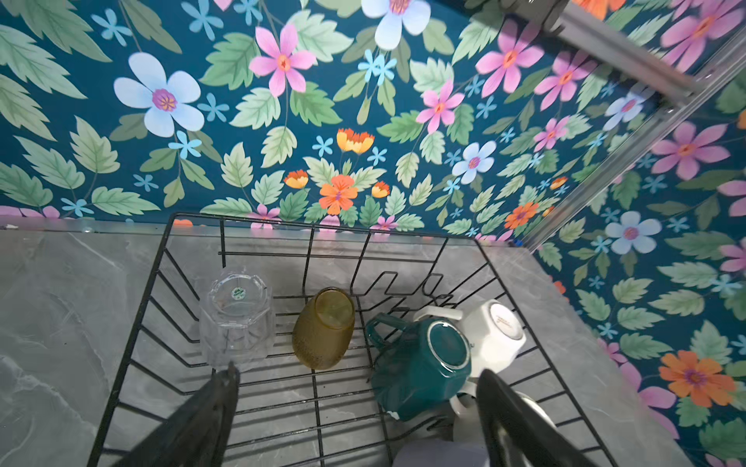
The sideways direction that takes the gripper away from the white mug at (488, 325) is left.
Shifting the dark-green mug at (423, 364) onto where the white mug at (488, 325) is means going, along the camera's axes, 9 centimeters to the right, 2 centimeters up and 5 centimeters forward.
